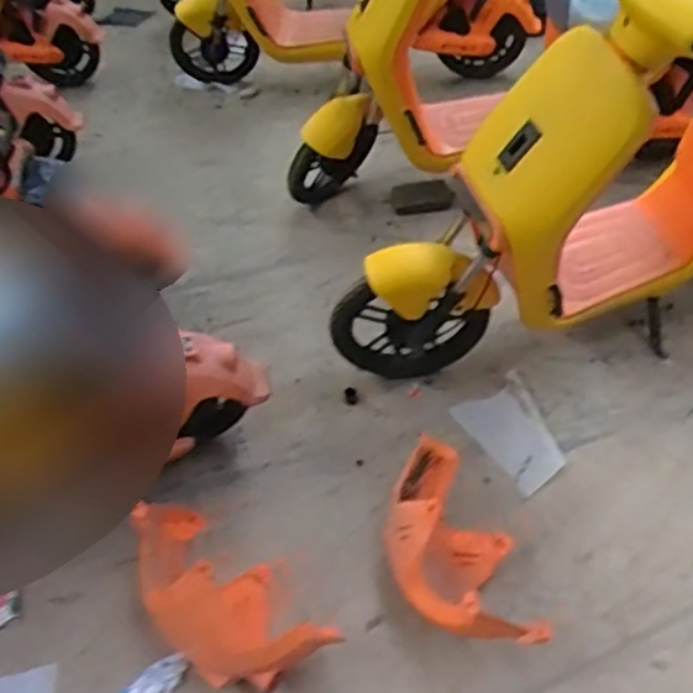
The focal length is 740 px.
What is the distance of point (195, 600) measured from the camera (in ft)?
4.293

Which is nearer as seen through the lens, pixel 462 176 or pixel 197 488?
pixel 462 176

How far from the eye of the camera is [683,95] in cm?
220.8

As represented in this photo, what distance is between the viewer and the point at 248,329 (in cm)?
193.7

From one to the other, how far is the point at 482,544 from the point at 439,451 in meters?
0.203

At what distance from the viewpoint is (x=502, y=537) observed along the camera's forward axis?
150.3 cm

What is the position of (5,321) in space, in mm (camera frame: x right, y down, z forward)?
(-808, -59, 1751)

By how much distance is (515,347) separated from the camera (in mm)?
1901

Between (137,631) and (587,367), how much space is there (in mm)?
1207

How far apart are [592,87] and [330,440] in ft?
3.092

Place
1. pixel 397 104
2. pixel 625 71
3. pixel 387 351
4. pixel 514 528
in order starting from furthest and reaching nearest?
pixel 397 104, pixel 387 351, pixel 514 528, pixel 625 71

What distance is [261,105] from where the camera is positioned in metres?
2.776

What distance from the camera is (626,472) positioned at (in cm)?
166.5

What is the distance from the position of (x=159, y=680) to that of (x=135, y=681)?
4.5 cm

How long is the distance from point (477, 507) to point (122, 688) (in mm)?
780

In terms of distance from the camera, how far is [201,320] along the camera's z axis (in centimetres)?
192.3

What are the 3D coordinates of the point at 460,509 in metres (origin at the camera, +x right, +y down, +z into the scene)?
(0.243, 0.349, 1.604)

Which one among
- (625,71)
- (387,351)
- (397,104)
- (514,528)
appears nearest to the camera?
(625,71)

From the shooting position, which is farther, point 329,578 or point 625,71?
point 329,578

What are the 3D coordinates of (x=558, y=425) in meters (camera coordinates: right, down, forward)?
(0.500, 0.186, 1.761)

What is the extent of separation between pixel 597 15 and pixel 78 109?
153.6 centimetres

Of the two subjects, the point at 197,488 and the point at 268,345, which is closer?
the point at 197,488

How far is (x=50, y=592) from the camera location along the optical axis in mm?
1485
